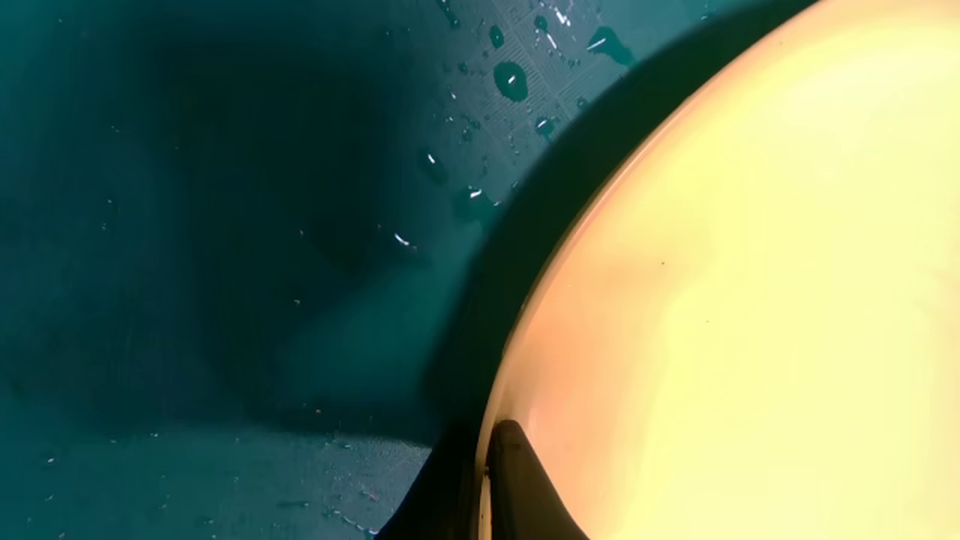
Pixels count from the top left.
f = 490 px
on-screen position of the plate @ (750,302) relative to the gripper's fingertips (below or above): above
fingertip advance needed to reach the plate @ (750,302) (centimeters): 2
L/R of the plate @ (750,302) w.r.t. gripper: right
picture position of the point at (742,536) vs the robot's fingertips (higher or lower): lower
